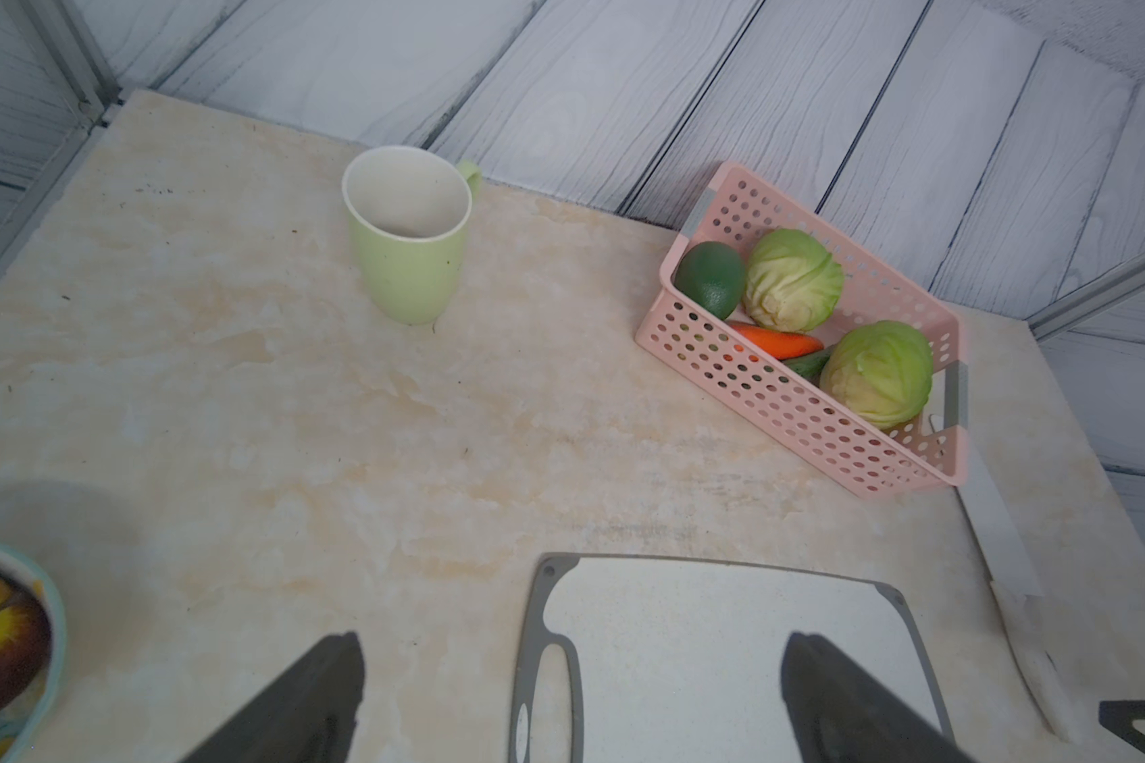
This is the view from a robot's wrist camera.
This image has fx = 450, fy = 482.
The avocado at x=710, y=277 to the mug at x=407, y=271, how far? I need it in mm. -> Approximately 258 millimetres
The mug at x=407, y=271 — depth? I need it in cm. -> Approximately 30.2 centimetres
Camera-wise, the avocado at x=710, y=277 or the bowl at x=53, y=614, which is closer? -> The bowl
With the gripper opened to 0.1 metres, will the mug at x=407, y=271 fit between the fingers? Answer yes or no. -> Yes
